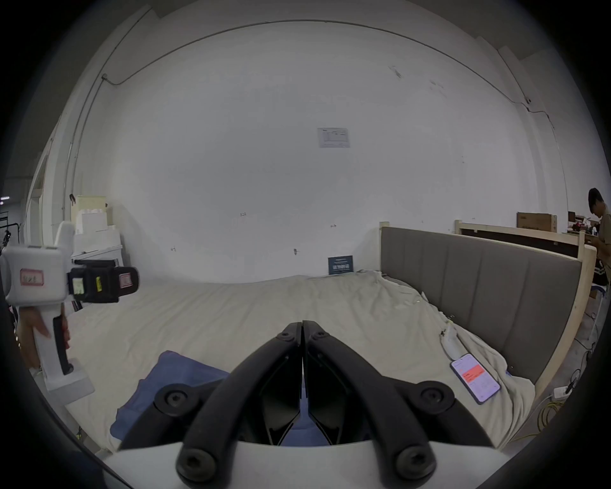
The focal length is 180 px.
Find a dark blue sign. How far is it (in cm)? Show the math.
Position in the image: (338, 264)
Edge pixels: (328, 266), (352, 264)
Size in the image = √((352 − 328)² + (266 − 264)²) = 24 px
True size ≈ 17.4 cm
Distance = focal length × true size ÷ size in the image = 180 × 17.4 ÷ 24 = 130.5 cm
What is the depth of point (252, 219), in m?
1.19
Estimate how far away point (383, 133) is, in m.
1.14
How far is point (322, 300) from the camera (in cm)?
81.5
